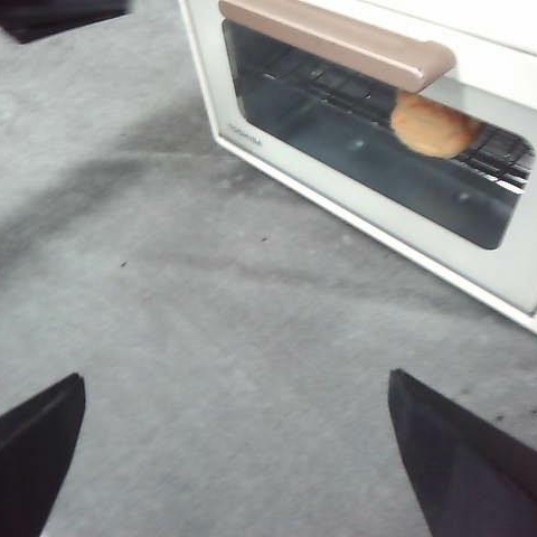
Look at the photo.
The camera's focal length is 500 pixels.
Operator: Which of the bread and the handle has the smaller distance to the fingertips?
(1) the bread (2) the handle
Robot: 2
